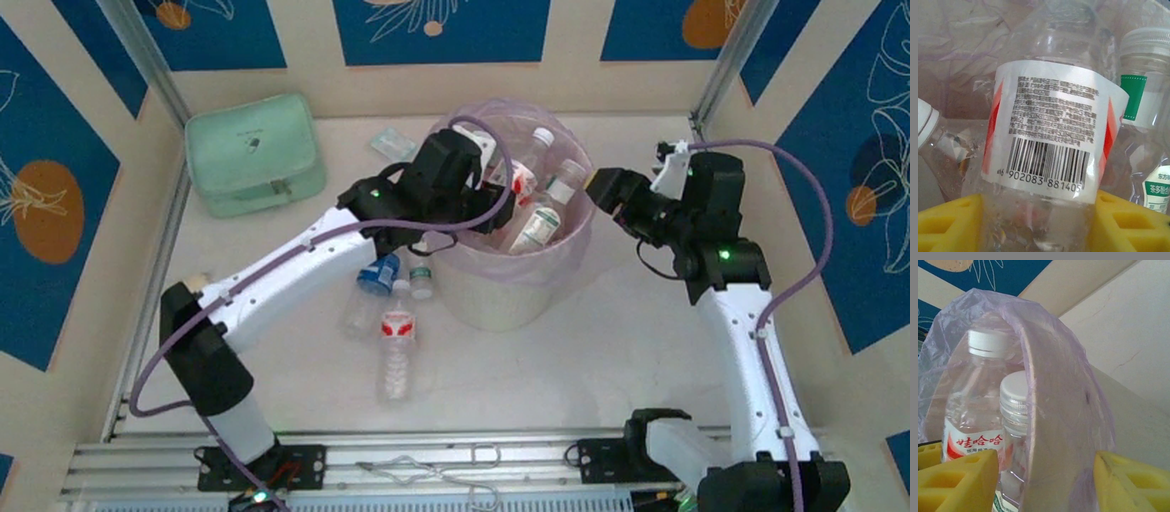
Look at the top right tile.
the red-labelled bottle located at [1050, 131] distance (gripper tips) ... 4.3 centimetres
